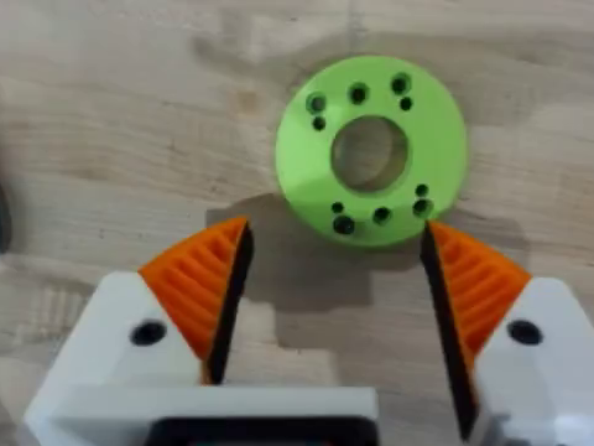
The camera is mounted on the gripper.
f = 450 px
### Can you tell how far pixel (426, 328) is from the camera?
0.243 m

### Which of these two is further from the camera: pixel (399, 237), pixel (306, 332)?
pixel (306, 332)

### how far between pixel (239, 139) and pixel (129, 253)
0.086 m

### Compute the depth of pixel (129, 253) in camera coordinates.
0.248 m

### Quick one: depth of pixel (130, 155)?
0.235 m

